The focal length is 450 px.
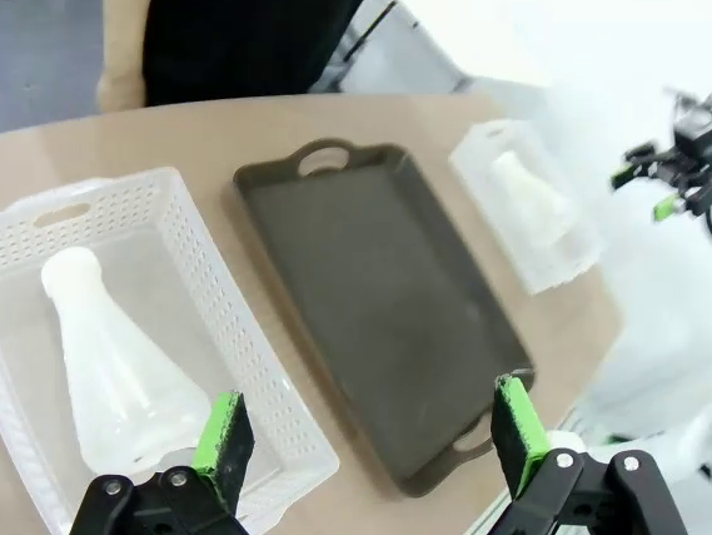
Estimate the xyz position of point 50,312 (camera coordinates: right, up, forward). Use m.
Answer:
(-0.258, -0.038, 0.322)

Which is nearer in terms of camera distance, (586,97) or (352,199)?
(352,199)

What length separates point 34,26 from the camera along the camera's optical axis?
138.2cm

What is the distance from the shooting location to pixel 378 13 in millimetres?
1891

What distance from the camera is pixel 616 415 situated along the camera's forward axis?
1.583m

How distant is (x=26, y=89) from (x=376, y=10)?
1.571 meters

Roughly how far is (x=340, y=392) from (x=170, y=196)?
23.9cm

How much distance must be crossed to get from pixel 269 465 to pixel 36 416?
0.204 meters

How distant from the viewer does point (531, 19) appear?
1329 mm

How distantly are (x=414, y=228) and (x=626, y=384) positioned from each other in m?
1.441

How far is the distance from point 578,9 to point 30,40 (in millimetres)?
2073

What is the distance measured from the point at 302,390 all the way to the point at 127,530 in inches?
13.56

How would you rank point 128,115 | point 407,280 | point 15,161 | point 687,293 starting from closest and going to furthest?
point 15,161, point 128,115, point 407,280, point 687,293

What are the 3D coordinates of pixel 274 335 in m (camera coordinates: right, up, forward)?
(-0.079, -0.065, 0.431)

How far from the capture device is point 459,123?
32.14 inches

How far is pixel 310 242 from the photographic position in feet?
1.638

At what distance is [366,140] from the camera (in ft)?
2.110

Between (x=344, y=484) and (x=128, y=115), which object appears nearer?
(x=344, y=484)

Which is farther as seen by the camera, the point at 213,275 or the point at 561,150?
the point at 561,150

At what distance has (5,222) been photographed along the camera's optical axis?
10.51 inches

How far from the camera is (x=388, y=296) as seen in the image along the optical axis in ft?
1.722

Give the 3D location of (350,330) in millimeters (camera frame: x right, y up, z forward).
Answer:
(-5, -66, 475)

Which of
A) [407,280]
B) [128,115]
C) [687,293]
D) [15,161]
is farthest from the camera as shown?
[687,293]
